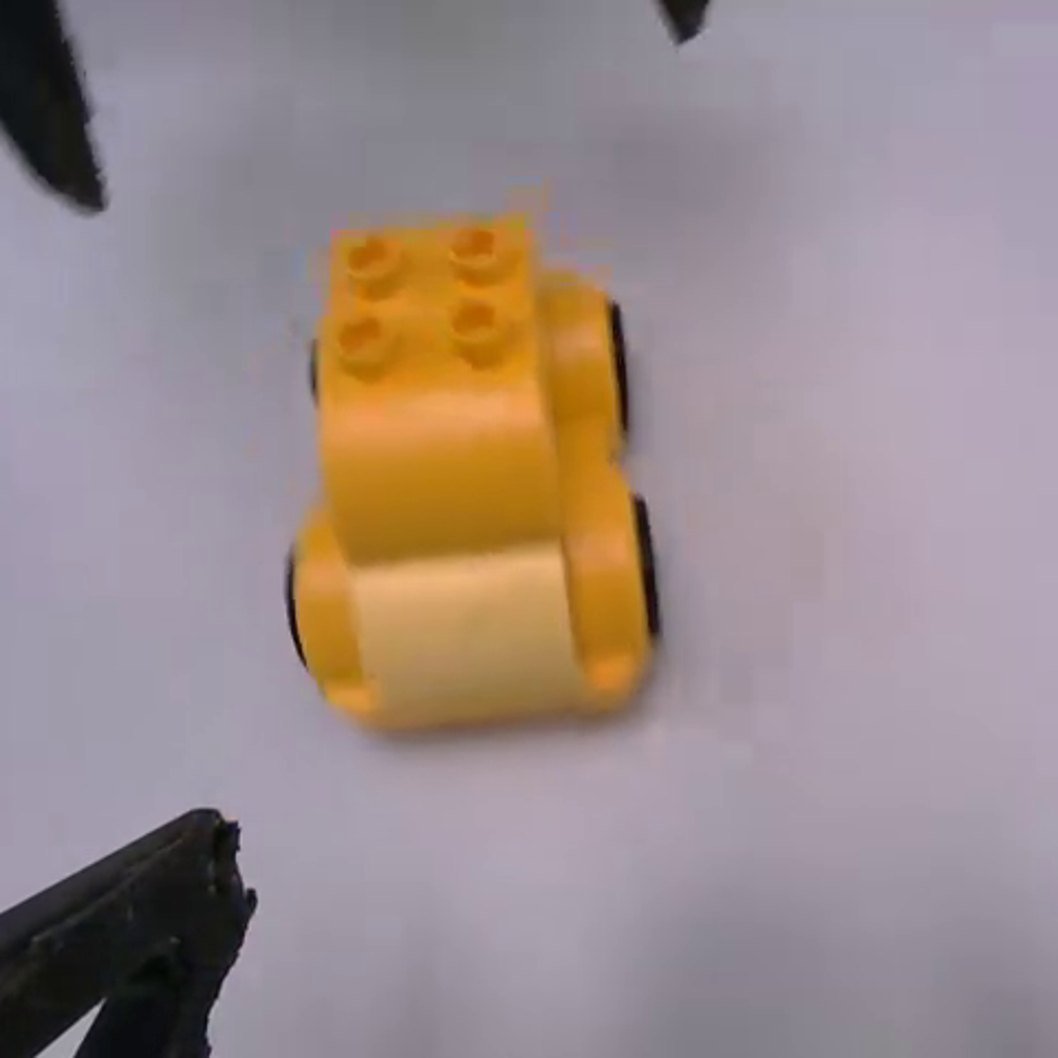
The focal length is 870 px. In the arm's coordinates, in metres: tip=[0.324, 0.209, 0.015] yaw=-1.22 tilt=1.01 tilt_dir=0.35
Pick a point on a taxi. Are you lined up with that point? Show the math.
Taxi: pixel (461, 472)
Where the gripper would land if lowered straight down: (654, 927)
Error right in the picture ≈ -0.028 m
Error up in the picture ≈ 0.054 m
Picture right, in the arm's axes = (cos(yaw), sin(yaw)) = (cos(-1.22), sin(-1.22)) = (0.344, -0.939)
Picture up, in the arm's axes = (-sin(yaw), cos(yaw)) = (0.939, 0.344)
Move = error right · picture right + error up · picture up = -0.028 · (0.344, -0.939) + 0.054 · (0.939, 0.344) = (0.041, 0.045) m
Goal = tip + move = (0.324, 0.209) + (0.041, 0.045) = (0.365, 0.254) m
Distance to move = √(0.041² + 0.045²) = 0.061 m
Lined up (within 0.02 m)? 0.061 ≥ 0.02, so no
